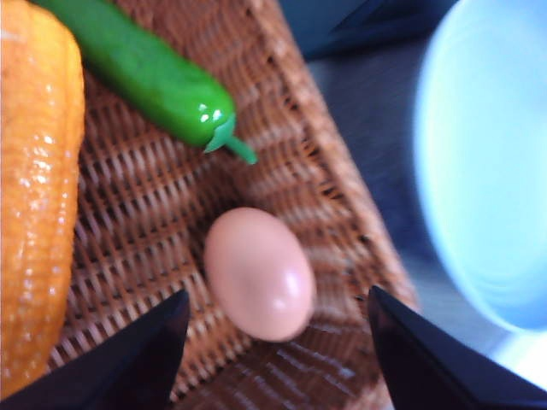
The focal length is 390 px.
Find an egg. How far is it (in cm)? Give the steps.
Pixel: (261, 279)
Edges: (228, 212), (291, 338)
Apparent size = √((291 - 228)² + (338 - 212)²) = 141 px
Physical size ≈ 6.2 cm
Distance from the camera = focal length × physical size / apparent size = 390 × 6.2 / 141 = 17.1 cm
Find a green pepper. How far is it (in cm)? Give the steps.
Pixel: (175, 94)
Edges: (130, 101), (169, 47)
Apparent size = √((169 - 130)² + (101 - 47)²) = 67 px
Physical size ≈ 2.9 cm
Distance from the camera = focal length × physical size / apparent size = 390 × 2.9 / 67 = 16.9 cm
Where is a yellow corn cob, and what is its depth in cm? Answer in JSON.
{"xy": [43, 81], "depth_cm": 13.0}
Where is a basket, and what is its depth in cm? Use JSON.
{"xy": [152, 194], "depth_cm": 18.3}
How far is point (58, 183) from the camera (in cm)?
13.2
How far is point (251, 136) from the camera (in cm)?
18.4
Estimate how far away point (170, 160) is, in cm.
19.0
